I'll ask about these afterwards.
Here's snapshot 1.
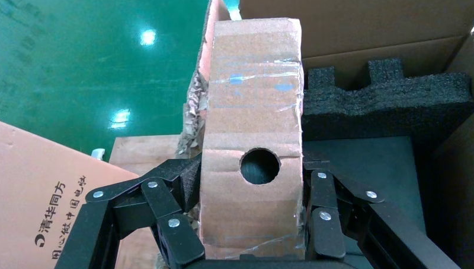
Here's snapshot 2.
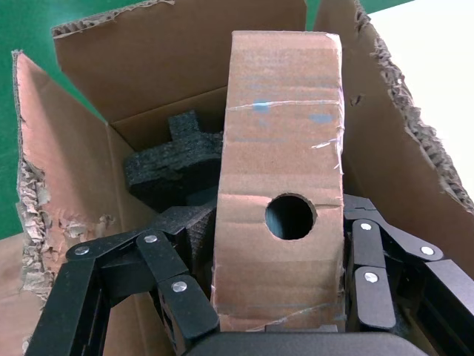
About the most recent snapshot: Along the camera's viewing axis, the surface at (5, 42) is 139.8 centimeters out.
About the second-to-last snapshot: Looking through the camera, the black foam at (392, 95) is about 36.2 centimeters away.
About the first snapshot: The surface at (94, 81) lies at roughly 167.4 centimeters from the camera.
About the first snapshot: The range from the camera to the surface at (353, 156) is 44.8 centimeters.
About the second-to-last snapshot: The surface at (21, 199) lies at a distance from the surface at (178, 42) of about 106.4 centimeters.
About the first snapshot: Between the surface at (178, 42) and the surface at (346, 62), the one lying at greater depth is the surface at (178, 42).
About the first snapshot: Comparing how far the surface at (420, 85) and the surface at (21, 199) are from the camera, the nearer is the surface at (420, 85).
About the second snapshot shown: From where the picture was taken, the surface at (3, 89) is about 135.9 centimeters away.
